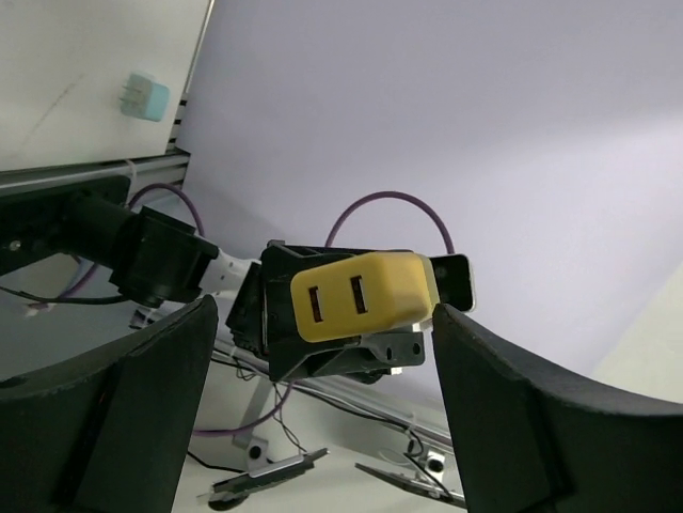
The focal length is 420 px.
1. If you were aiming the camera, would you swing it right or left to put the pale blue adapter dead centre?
left
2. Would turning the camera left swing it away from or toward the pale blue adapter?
toward
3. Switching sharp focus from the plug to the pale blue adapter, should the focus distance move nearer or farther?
farther
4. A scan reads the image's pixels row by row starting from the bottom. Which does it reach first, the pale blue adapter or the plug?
the plug
